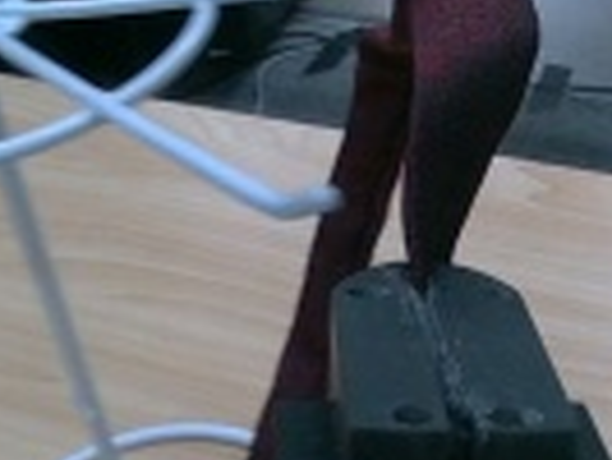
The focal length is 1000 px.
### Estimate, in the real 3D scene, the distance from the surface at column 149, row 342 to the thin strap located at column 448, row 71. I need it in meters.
about 0.326 meters

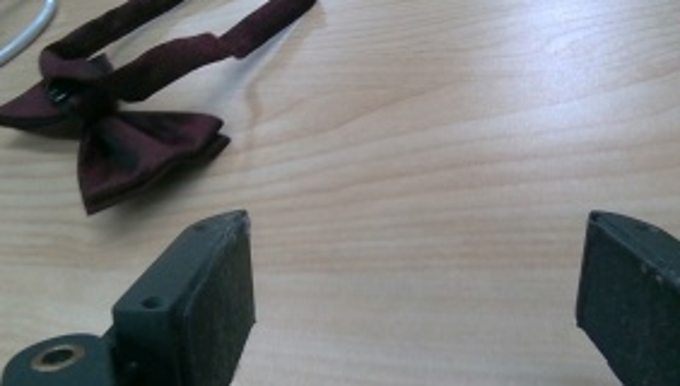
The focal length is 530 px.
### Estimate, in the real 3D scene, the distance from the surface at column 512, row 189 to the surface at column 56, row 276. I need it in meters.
about 0.157 meters

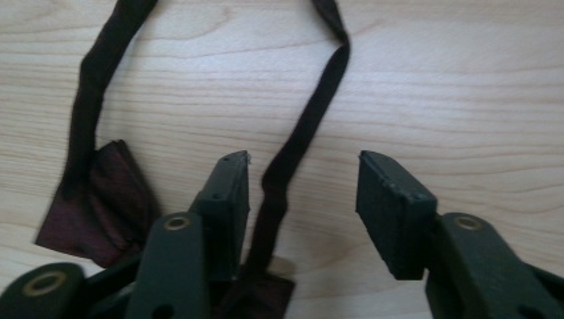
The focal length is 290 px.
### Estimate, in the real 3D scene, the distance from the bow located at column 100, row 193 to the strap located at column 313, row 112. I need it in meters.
about 0.102 meters

